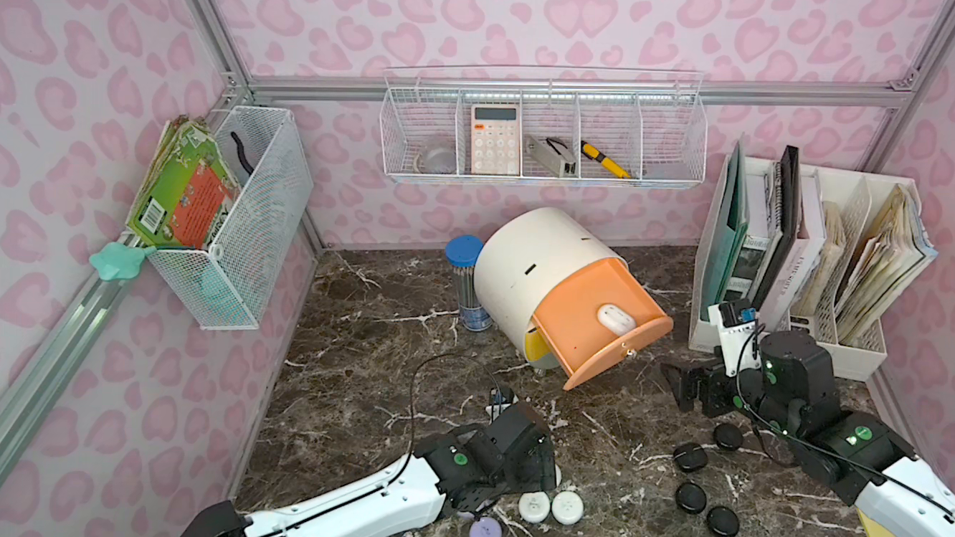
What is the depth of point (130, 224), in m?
0.65
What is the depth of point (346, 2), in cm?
87.2
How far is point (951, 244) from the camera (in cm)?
91.7
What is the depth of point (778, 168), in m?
0.95
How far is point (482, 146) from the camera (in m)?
0.97
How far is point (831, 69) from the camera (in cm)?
96.0
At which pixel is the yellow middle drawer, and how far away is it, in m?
(535, 345), 0.874 m
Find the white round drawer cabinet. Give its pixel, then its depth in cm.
(523, 255), 93.1 cm
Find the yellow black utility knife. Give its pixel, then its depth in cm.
(592, 153), 100.3 cm
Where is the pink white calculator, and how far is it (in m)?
(495, 146), 0.973 m
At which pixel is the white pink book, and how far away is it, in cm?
(795, 271), 92.3 cm
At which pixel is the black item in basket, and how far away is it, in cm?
(239, 144), 89.8 cm
